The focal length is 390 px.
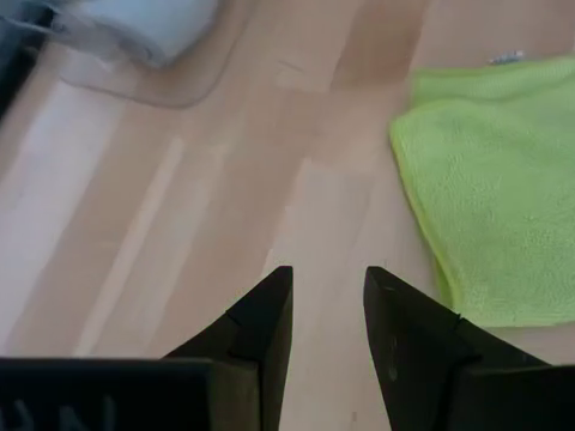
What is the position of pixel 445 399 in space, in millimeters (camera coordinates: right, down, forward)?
(26, 30, 62)

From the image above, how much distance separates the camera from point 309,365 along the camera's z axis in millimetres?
208

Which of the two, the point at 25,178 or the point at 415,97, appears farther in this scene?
the point at 25,178

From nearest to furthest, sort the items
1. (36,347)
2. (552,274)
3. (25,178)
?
1. (552,274)
2. (36,347)
3. (25,178)

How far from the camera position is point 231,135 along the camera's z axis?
26.4cm

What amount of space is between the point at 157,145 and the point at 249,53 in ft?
0.310

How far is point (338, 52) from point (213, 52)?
9.3 cm

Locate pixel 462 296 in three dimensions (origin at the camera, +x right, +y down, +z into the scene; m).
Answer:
(0.094, 0.043, 0.204)

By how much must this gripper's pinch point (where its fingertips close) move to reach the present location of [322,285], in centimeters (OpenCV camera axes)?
(0.8, 2.0, 11.1)

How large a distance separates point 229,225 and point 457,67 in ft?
0.587

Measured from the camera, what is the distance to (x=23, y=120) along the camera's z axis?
0.993 feet

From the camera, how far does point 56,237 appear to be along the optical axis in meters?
0.263

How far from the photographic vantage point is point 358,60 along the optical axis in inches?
10.43

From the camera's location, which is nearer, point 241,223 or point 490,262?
point 490,262

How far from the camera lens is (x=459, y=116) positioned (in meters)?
0.238

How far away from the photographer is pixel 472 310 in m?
0.201

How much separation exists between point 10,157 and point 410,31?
1.003 feet

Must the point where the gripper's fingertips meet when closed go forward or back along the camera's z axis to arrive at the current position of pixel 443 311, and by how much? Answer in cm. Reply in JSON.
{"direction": "back", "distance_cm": 3.4}

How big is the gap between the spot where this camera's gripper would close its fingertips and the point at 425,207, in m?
0.135

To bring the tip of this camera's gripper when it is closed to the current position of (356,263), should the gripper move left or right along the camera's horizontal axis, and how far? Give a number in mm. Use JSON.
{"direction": "right", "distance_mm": 27}

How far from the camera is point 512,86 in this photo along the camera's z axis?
23.9cm

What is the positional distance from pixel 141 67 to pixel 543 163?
28.2cm

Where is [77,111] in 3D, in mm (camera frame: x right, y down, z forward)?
(-159, -78, 296)

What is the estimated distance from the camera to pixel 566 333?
190 mm

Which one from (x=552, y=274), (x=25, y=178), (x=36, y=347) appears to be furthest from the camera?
(x=25, y=178)

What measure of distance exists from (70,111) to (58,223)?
90 millimetres

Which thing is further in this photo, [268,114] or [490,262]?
[268,114]
